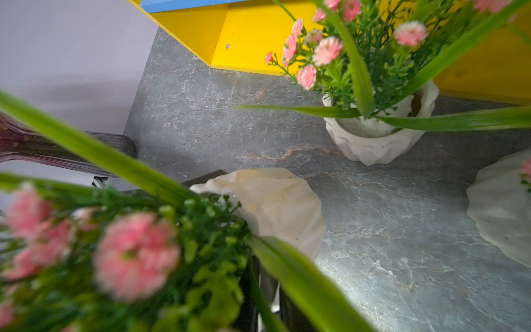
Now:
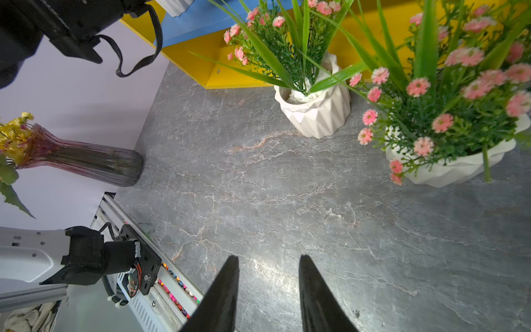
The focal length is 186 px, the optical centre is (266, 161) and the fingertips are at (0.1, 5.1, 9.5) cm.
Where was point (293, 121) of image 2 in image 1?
[341, 145]
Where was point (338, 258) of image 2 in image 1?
[384, 323]
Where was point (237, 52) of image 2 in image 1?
[302, 73]
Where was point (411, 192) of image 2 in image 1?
[499, 265]
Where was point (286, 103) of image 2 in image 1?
[343, 130]
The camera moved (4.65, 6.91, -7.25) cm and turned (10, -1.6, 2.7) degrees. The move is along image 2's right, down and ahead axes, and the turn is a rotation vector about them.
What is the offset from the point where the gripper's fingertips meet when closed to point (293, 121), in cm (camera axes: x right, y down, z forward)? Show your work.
In image 1: (341, 145)
Lens distortion: small
Without the rotation = (341, 145) rotated by (-10, 1.6, -2.7) degrees = (347, 174)
Parallax in x = 347 - 293 = 54 px
Pixels from centre = 347 - 266 = 81 px
Depth = (focal length × move right - pixels from centre × move ahead) / parallax = (186 × 4.65 - 81 × (-7.25)) / 54 = (864.9 - (-587.25)) / 54 = 1452.15 / 54 = 26.9 cm
Right of the camera ≈ 3.8 cm
Down from the camera ≈ -5.3 cm
Offset = (right, down, depth) - fingertips = (3.8, -5.3, 26.9) - (0.1, 5.1, 9.5) = (3.7, -10.4, 17.4) cm
Between the fingers? no
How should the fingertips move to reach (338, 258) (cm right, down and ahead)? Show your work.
In image 1: (384, 323)
Lens distortion: small
Without the rotation = (384, 323) rotated by (-10, 1.6, -2.7) degrees = (426, 388)
Parallax in y = 388 - 258 = 130 px
Pixels from centre = 388 - 161 = 227 px
Depth = (focal length × move down - pixels from centre × move ahead) / parallax = (186 × 6.91 - 227 × (-7.25)) / 130 = (1285.26 - (-1645.75)) / 130 = 2931.01 / 130 = 22.5 cm
Right of the camera ≈ 8.7 cm
Down from the camera ≈ 11.0 cm
Offset = (right, down, depth) - fingertips = (8.7, 11.0, 22.5) - (0.1, 5.1, 9.5) = (8.6, 5.9, 13.0) cm
Between the fingers? no
